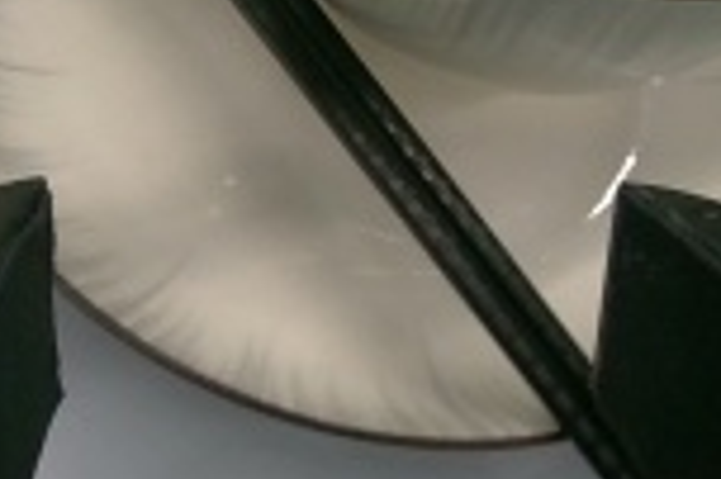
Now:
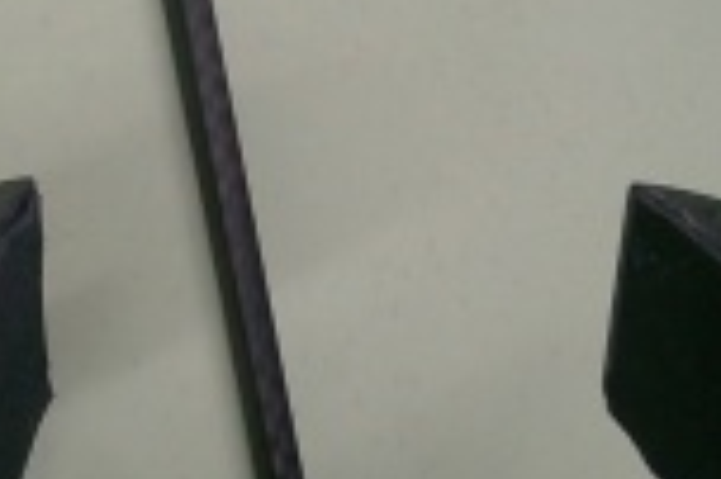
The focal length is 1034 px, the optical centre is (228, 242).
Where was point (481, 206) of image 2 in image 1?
out of view
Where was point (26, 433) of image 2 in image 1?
on the gripper
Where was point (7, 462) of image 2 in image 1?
on the gripper
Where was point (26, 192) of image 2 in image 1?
on the gripper
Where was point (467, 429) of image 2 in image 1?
out of view
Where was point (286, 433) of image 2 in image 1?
out of view
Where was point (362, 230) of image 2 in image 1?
out of view
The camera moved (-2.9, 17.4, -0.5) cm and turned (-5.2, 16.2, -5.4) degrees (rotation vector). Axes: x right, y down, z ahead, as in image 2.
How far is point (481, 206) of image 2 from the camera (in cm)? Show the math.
Same point in image 1: out of view, so can't triangulate
Estimated depth ≈ 16.4 cm
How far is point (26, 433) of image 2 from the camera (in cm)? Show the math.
Same point in image 1: it moves with the camera, so can't triangulate
Estimated depth ≈ 9.3 cm
